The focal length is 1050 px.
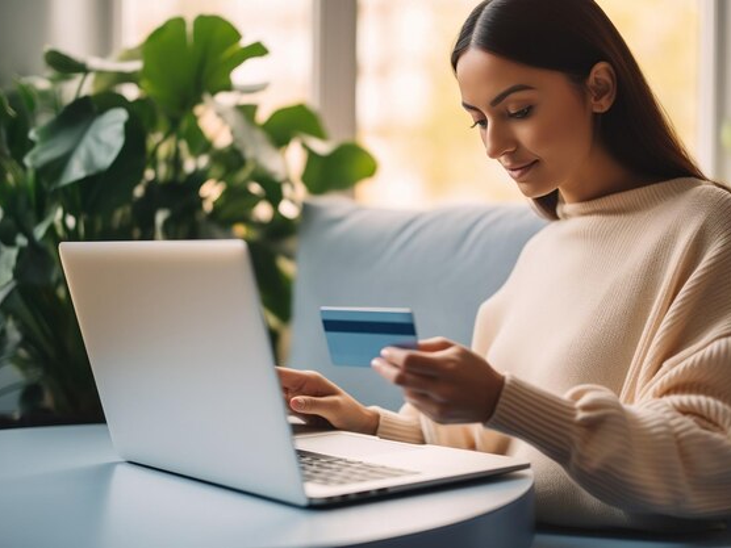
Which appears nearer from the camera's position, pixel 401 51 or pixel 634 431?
pixel 634 431

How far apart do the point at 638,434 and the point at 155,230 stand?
134 cm

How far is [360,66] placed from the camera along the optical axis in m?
2.62

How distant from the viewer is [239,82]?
103 inches

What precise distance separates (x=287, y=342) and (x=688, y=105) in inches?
48.2

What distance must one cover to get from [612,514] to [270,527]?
1.52 ft

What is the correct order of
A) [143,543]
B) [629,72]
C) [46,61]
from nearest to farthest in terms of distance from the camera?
[143,543] → [629,72] → [46,61]

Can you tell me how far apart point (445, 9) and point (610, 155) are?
143 centimetres

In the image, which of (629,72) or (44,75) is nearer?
(629,72)

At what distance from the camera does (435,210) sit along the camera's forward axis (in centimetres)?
183

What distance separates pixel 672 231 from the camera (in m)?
1.17

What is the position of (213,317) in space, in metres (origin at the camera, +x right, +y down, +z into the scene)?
(-0.13, 0.04, 0.89)

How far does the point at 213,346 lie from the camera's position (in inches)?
35.5

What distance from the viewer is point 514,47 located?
1209 mm

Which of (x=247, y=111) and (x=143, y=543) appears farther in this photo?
(x=247, y=111)

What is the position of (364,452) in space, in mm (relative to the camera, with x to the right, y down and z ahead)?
(-1, 188, 1107)

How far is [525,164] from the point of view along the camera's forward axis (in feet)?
4.10

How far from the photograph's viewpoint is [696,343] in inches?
41.9

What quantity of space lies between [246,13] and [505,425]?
6.13 ft

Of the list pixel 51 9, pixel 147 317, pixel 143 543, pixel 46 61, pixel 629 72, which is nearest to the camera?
pixel 143 543

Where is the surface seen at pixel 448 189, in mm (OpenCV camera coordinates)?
(211, -212, 2653)

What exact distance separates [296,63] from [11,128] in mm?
799

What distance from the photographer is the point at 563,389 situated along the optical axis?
118cm
